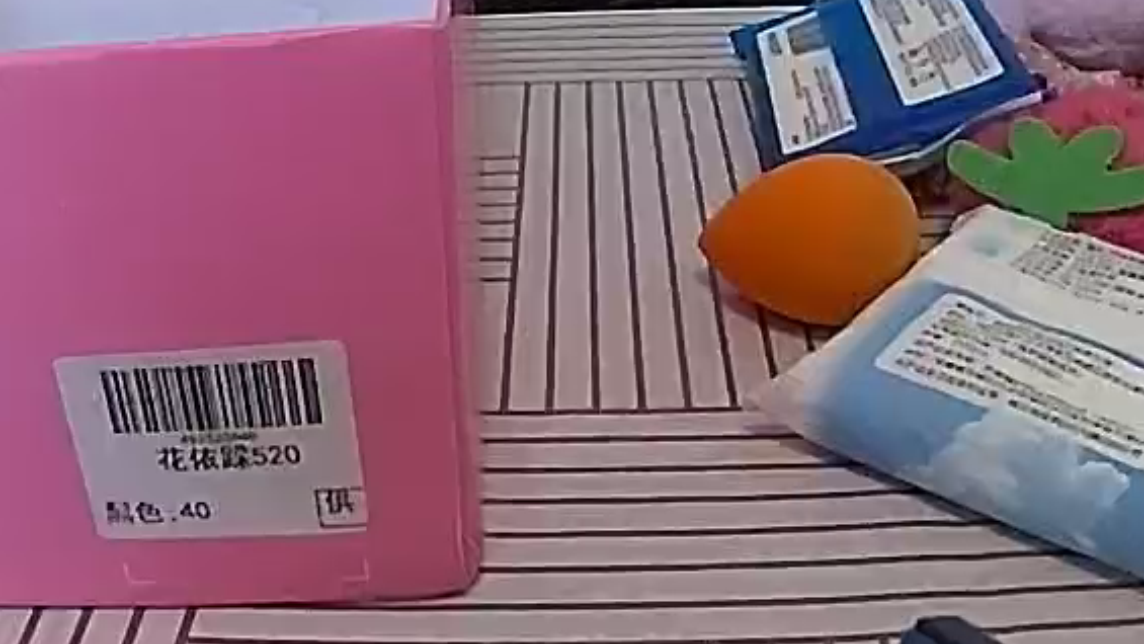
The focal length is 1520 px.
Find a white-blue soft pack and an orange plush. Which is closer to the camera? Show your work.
White-blue soft pack: pixel (1130, 428), depth ≈ 26.4 cm
Orange plush: pixel (806, 235), depth ≈ 33.6 cm
Comparison: 26.4 < 33.6
Closer to the camera: white-blue soft pack
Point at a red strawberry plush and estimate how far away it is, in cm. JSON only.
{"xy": [1090, 175], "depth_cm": 34.0}
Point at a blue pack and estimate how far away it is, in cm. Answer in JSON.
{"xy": [887, 53], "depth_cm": 43.0}
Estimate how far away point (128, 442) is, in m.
0.256
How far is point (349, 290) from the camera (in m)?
0.241
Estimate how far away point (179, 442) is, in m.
0.256
